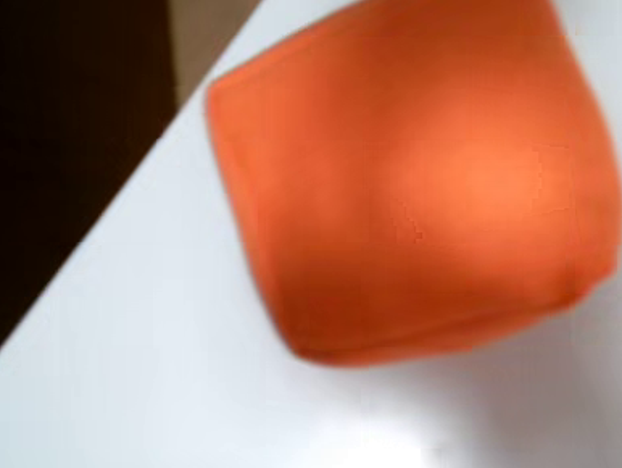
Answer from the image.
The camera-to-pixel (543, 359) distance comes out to 6.1 inches.
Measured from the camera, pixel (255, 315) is 6.9 inches away.
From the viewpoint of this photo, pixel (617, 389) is 6.0 inches away.
